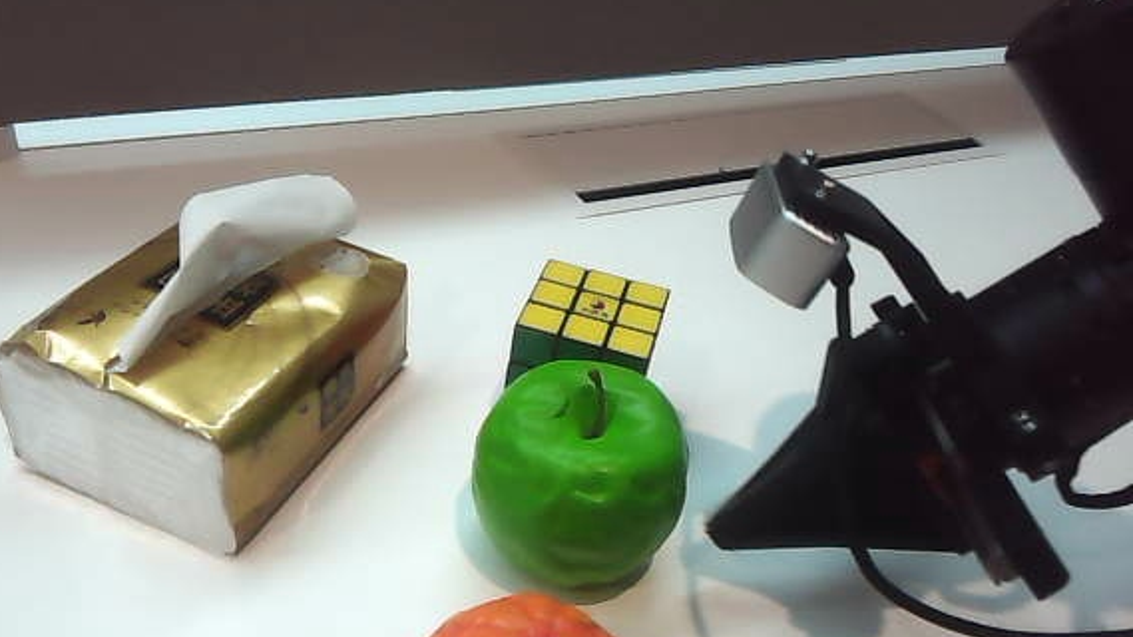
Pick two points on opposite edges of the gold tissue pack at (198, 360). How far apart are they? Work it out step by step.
Physical size ≈ 12.3 cm
Edge pixels: (80, 493), (292, 255)
Apparent size = √((292 − 80)² + (493 − 255)²) = 319 px
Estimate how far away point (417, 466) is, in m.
0.380
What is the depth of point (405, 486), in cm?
37.2
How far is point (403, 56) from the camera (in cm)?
58.6
